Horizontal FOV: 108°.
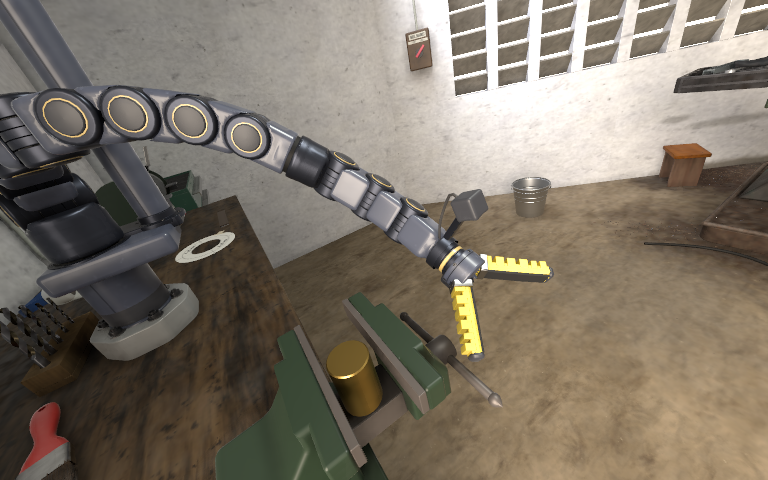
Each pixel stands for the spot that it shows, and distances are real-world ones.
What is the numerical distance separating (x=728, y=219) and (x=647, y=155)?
3.305 feet

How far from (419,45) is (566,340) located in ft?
7.36

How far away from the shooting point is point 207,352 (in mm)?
475

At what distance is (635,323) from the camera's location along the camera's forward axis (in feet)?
4.31

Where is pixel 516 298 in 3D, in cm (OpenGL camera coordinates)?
(74.9, -33.1, -159.8)

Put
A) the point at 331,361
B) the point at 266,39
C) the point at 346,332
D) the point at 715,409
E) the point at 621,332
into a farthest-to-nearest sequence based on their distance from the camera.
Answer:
the point at 266,39 > the point at 346,332 > the point at 621,332 > the point at 715,409 > the point at 331,361

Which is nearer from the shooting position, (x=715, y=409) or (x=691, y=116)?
(x=715, y=409)

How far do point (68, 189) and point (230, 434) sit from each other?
1.412 ft

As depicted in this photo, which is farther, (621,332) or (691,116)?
(691,116)

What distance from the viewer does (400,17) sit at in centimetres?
221.8

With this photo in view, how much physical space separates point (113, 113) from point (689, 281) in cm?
220.6

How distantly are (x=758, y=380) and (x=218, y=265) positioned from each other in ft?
6.13

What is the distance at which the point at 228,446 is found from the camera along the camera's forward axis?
0.26 m

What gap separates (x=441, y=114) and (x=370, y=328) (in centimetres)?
260.7

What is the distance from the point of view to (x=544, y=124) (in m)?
2.43

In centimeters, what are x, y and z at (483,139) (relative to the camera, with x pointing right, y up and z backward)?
(90.5, 91.4, -257.1)

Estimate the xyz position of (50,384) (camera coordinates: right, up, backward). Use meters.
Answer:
(-0.552, -0.239, -0.468)

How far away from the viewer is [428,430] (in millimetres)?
1110

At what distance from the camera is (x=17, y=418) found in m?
0.44

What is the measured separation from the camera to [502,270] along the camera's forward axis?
326mm

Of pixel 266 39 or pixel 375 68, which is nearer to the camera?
pixel 266 39

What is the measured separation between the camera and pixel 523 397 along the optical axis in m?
1.14

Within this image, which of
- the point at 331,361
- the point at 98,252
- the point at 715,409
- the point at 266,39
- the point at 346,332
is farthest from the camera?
the point at 266,39
